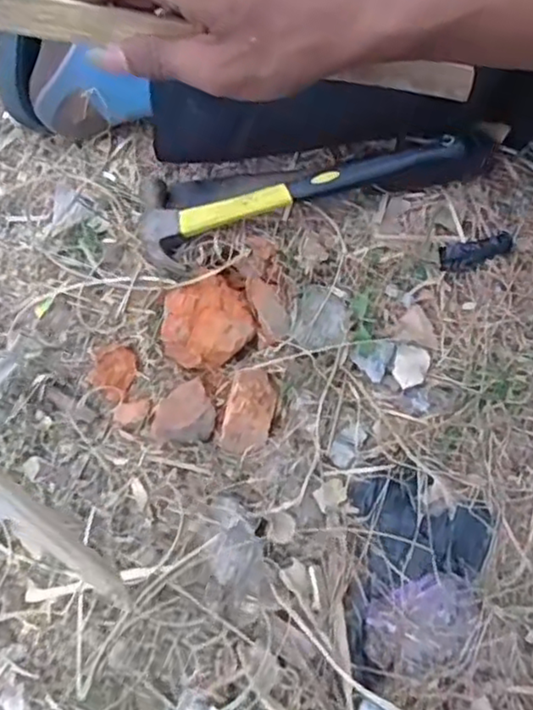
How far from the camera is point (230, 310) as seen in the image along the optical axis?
1.685 ft

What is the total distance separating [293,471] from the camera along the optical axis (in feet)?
1.651

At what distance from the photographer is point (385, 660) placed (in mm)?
486

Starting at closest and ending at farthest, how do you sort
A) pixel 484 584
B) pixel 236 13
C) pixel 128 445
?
1. pixel 236 13
2. pixel 484 584
3. pixel 128 445

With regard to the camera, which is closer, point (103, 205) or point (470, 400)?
point (470, 400)

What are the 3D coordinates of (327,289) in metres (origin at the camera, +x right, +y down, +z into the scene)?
(0.048, -0.053, 0.514)

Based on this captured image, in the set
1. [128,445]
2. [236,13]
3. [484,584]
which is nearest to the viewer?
[236,13]

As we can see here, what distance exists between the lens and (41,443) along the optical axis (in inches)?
21.38

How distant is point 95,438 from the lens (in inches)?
21.16

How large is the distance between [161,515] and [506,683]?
10.23 inches

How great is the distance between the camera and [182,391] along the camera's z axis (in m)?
0.523

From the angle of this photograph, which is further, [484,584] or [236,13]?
[484,584]

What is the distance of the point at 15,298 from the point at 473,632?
43.8 centimetres

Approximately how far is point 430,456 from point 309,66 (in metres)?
0.312

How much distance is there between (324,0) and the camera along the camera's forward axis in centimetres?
26.0

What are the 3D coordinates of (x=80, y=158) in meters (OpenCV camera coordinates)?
(-0.169, -0.180, 0.580)

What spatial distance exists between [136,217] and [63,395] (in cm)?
15.6

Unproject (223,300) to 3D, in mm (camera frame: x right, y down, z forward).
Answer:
(-33, -45, 515)

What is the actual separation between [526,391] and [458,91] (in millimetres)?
236

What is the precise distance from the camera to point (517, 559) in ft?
1.564

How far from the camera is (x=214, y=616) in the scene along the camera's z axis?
0.485m

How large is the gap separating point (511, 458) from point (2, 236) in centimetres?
46.4

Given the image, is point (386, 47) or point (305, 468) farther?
point (305, 468)
